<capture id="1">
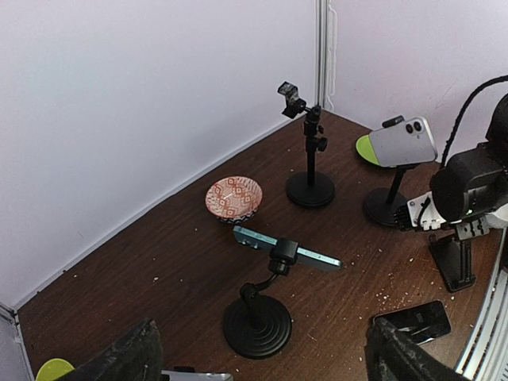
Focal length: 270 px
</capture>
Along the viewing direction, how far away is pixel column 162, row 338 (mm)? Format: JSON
{"estimate_mm": 400}
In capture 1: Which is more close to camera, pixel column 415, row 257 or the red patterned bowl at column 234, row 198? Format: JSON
{"estimate": "pixel column 415, row 257"}
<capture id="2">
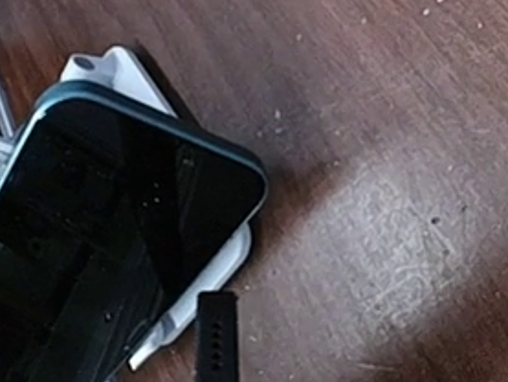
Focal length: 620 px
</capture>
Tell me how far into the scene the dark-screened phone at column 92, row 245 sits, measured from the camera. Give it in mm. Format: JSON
{"estimate_mm": 177}
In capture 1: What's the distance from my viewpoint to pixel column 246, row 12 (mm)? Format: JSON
{"estimate_mm": 553}
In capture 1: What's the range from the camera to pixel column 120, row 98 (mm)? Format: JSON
{"estimate_mm": 463}
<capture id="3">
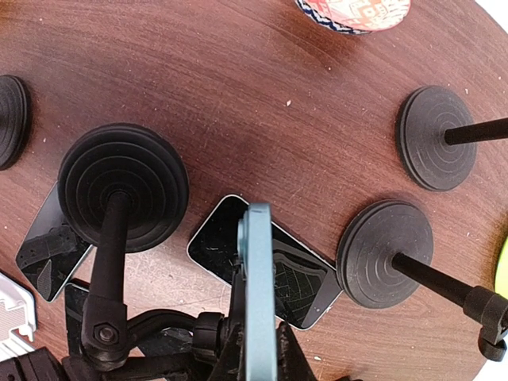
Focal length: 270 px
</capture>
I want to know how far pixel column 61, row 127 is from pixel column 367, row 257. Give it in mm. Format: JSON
{"estimate_mm": 323}
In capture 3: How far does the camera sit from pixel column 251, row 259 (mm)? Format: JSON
{"estimate_mm": 87}
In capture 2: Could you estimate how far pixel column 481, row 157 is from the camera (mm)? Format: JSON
{"estimate_mm": 155}
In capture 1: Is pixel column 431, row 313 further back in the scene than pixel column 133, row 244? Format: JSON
{"estimate": false}
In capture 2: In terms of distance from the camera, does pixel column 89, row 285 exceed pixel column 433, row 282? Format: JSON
{"estimate": true}
